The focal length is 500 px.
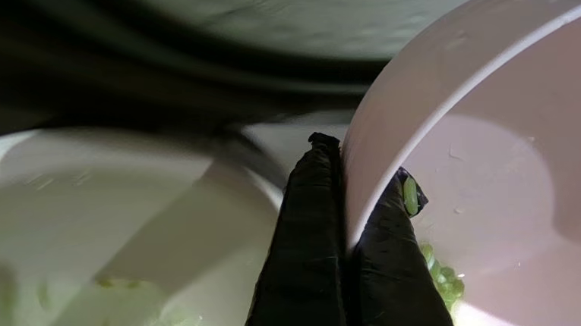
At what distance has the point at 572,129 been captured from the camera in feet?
0.475

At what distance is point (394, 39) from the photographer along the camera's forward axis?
0.193m

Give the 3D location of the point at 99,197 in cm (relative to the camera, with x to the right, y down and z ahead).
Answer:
(-7.1, 1.3, 18.6)

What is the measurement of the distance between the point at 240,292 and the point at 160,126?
85mm

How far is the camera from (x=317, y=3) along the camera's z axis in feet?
0.530

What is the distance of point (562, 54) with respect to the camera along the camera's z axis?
135 mm

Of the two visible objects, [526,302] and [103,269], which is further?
[103,269]

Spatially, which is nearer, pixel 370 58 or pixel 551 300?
pixel 551 300

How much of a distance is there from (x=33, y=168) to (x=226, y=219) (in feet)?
0.264

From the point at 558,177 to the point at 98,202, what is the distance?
159 mm

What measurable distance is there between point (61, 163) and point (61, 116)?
21 millimetres

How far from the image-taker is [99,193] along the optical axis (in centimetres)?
18.5

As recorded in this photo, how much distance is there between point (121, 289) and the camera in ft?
0.715

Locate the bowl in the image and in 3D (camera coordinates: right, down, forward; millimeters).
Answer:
(563, 169), at (83, 2, 152)

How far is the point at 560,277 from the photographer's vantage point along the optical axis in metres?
0.158

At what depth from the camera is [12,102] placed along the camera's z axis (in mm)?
168

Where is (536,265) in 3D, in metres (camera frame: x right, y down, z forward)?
(0.081, 0.034, 0.162)
